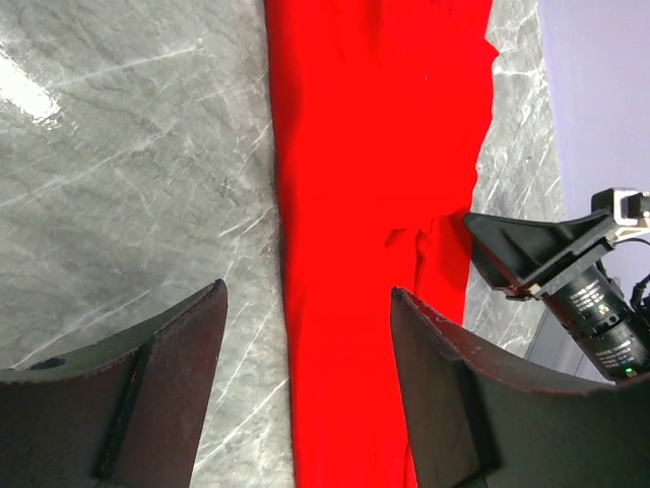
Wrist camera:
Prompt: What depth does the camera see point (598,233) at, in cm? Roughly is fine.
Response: around 34 cm

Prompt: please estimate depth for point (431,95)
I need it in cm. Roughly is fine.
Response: around 33 cm

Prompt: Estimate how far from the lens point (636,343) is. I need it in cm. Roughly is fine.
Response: around 34 cm

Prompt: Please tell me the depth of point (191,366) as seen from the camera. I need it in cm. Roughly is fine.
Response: around 11 cm

